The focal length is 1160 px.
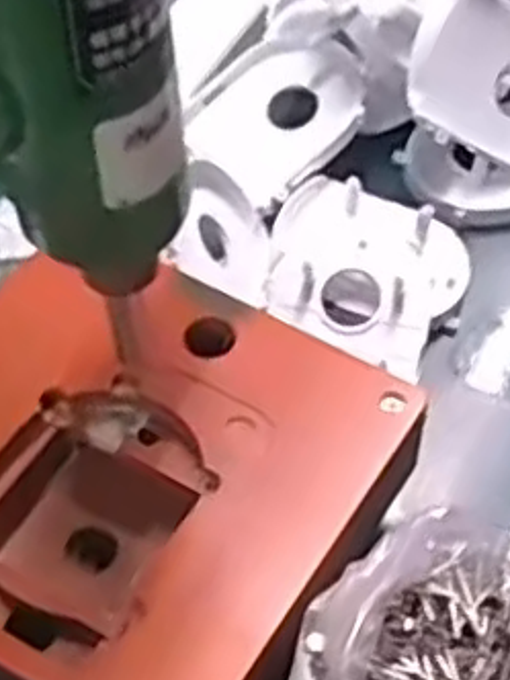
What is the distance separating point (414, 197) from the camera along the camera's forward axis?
52.7 cm

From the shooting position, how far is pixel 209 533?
365mm

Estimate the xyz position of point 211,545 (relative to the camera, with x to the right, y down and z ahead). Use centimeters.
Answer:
(-1.4, 6.5, 36.3)

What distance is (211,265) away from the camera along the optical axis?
482 mm

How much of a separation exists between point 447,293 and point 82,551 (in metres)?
0.189

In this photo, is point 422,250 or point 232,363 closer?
point 232,363

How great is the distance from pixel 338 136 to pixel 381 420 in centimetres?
16.5

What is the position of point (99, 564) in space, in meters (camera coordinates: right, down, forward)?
(-0.053, 0.076, 0.392)

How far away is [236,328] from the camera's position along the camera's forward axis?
403mm

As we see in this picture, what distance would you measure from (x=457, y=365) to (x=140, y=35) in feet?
0.848

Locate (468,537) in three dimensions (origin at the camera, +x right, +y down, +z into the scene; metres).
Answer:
(0.063, 0.058, 0.335)

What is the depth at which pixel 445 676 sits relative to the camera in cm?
32.1

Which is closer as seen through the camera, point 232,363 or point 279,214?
point 232,363

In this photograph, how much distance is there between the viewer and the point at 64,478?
0.406 metres

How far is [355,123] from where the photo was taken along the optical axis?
507 mm

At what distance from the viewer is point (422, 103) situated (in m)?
0.492

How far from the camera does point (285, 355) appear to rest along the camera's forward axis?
0.399m

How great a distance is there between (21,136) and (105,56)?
0.101 ft

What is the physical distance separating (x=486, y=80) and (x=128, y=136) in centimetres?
28.6

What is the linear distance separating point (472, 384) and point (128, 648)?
19.7 cm
